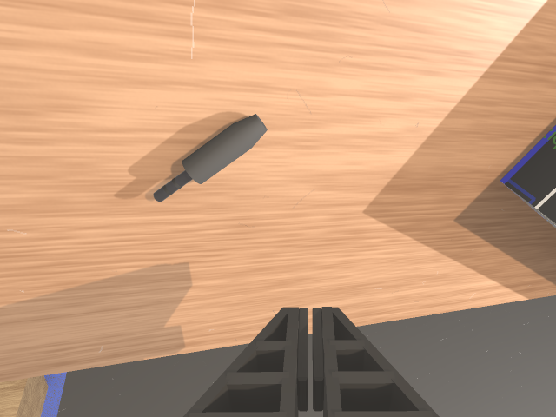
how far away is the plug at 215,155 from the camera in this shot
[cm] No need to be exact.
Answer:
11 cm
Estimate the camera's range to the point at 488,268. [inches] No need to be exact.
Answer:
8 in
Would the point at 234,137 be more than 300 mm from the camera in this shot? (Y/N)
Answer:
N
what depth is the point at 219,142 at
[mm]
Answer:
108 mm
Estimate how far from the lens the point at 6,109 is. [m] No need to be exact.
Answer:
0.10 m
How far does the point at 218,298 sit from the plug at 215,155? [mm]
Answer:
71 mm
